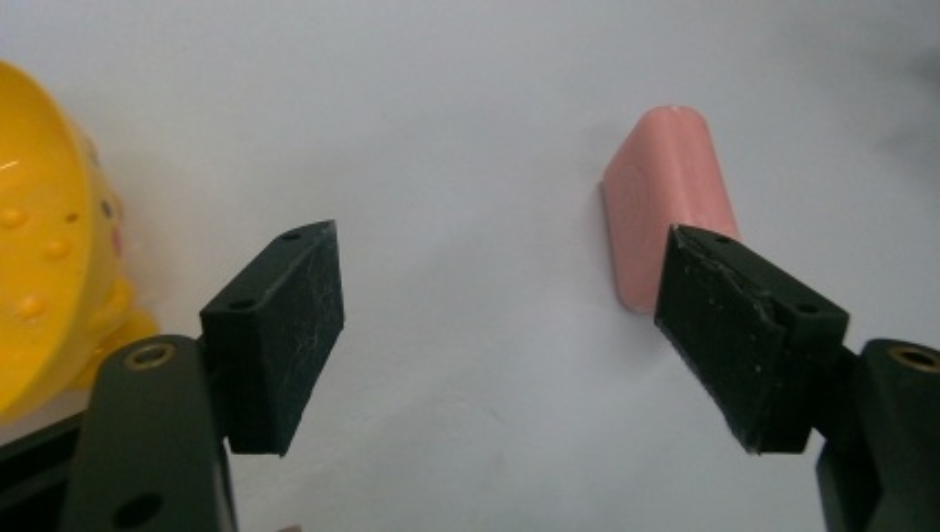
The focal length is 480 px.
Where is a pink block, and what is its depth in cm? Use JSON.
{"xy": [666, 189], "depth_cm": 18.2}
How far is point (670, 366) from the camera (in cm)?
20.5
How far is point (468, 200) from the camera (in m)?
0.226
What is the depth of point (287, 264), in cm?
8.5
